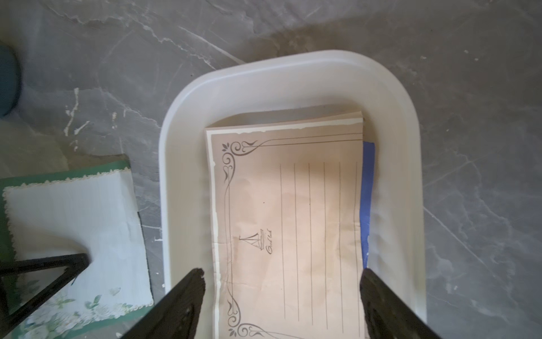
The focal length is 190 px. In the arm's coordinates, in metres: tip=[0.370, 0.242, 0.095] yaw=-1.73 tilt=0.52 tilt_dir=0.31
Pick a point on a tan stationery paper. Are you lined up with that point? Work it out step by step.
Tan stationery paper: pixel (293, 205)
Going straight down, the gripper lands at: (299, 232)
Gap right in the image ≈ -0.005 m
Gap up in the image ≈ 0.021 m
Image right, in the arm's axes = (cos(yaw), sin(yaw)) = (cos(-1.73), sin(-1.73)) = (-0.159, -0.987)
Image up, in the arm's axes = (-sin(yaw), cos(yaw)) = (0.987, -0.159)
Move = gap right × image right + gap up × image up = -0.005 × (-0.159, -0.987) + 0.021 × (0.987, -0.159) = (0.022, 0.002) m
Target = tip + move = (0.370, 0.242) + (0.022, 0.002) = (0.392, 0.244) m
Distance to move = √(0.022² + 0.002²) = 0.022 m
Lined up (within 0.02 m)? 0.022 ≥ 0.02, so no
